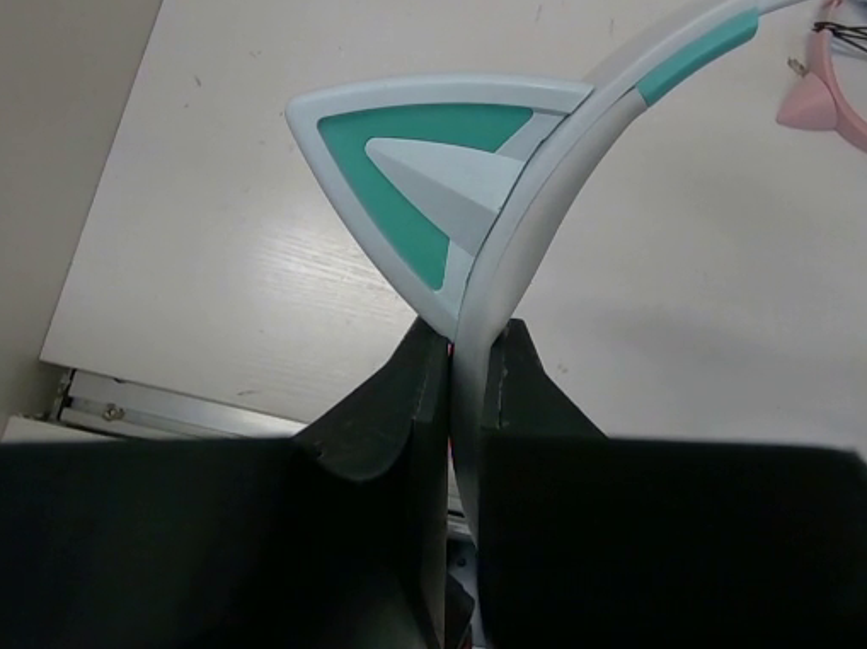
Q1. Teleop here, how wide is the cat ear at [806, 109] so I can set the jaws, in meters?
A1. It measures about 0.039 m.

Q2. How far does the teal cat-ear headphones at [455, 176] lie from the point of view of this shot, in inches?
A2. About 4.5 in.

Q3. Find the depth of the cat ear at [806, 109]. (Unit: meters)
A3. Looks like 0.567 m.

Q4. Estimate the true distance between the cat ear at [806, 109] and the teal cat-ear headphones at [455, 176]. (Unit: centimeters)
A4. Around 53.6 cm.

